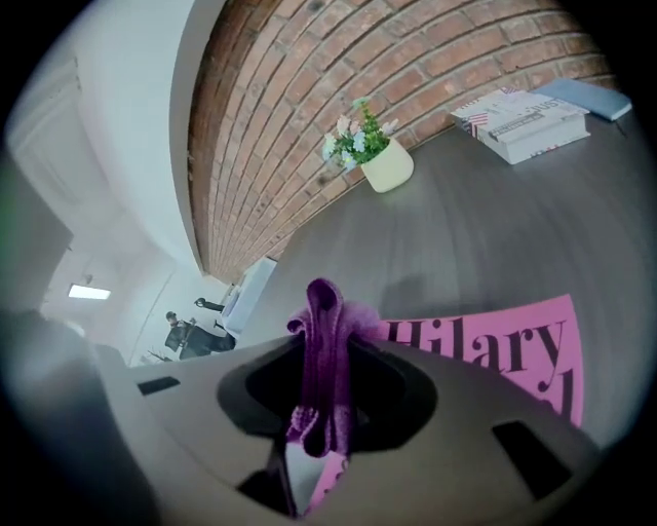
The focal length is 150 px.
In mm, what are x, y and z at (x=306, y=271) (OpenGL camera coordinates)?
(-53, -32, -393)

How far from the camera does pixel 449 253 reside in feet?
0.47

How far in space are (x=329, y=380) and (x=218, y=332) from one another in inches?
107.33

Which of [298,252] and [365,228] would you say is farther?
[298,252]

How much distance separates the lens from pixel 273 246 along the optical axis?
1.02 metres

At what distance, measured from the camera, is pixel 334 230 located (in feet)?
1.35

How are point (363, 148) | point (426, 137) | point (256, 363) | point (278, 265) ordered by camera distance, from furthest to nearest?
point (278, 265) → point (426, 137) → point (363, 148) → point (256, 363)

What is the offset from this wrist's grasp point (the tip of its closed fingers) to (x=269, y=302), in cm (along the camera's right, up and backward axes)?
(-18.0, -8.8, -36.9)

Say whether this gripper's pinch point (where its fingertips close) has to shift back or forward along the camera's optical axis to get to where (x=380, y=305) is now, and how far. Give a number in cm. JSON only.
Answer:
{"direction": "forward", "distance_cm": 7.0}

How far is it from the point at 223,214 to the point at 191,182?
0.956ft

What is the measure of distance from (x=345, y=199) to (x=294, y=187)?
232mm

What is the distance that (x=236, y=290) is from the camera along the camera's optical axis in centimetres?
117.4

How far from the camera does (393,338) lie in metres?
0.12

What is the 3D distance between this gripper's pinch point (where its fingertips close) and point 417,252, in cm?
15.3

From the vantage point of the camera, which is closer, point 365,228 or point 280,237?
point 365,228

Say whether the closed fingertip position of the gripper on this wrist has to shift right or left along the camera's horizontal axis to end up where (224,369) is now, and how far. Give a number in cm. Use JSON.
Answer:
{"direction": "left", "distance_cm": 3.8}

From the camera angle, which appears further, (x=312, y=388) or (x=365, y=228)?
(x=365, y=228)

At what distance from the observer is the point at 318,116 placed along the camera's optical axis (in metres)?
0.34

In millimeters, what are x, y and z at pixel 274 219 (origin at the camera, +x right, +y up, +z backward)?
(-278, 211, -781)

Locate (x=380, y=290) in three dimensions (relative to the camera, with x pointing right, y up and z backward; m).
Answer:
(0.068, -0.040, -0.190)

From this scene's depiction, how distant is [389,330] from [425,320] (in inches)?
1.39

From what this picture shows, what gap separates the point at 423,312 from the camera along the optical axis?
0.13 metres

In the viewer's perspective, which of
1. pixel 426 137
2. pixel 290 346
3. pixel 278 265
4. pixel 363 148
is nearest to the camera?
pixel 290 346

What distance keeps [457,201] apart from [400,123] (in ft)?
0.97

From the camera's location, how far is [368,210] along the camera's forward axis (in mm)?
335

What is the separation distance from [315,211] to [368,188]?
0.29 metres

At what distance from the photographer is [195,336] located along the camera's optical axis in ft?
5.13
